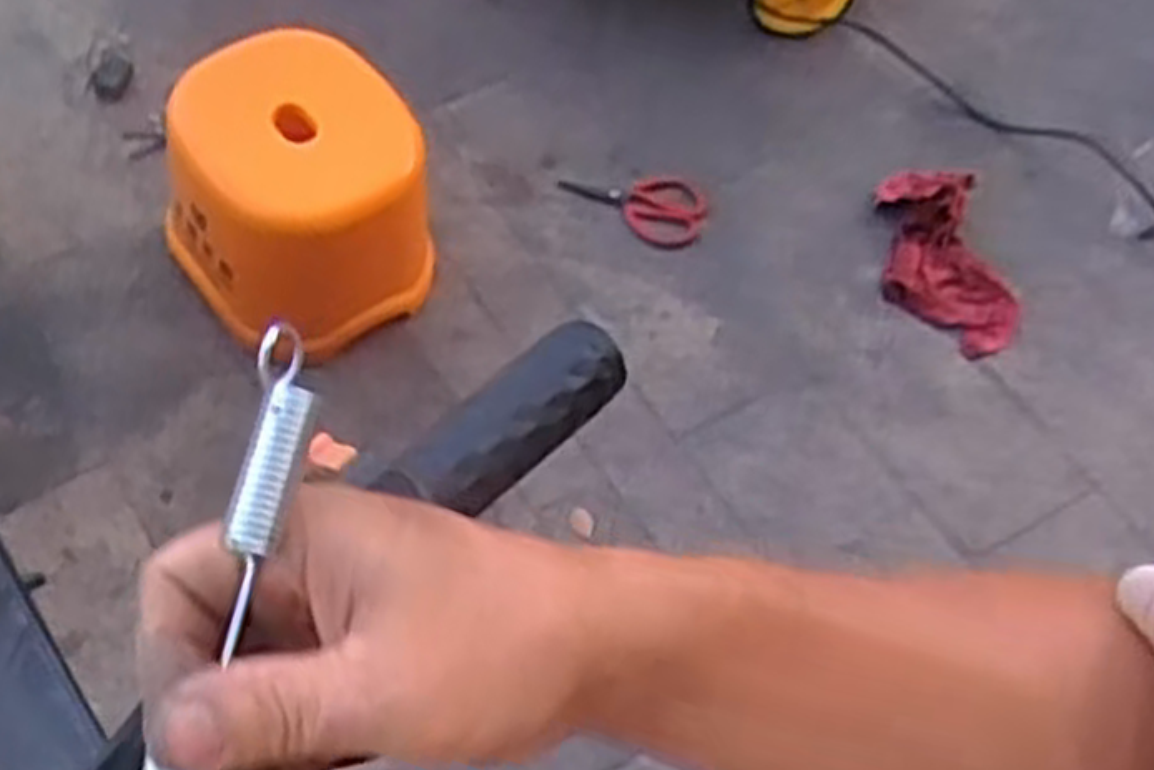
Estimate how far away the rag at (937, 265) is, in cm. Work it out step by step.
Opposite edges: (908, 170), (976, 360)
True size ≈ 24.4 cm
Size in the image = √((976 - 908)² + (360 - 170)²) = 202 px
Focal length ≈ 1310 px
Depth = focal length · true size / size in the image = 1310 · 24.4 / 202 = 158.2 cm
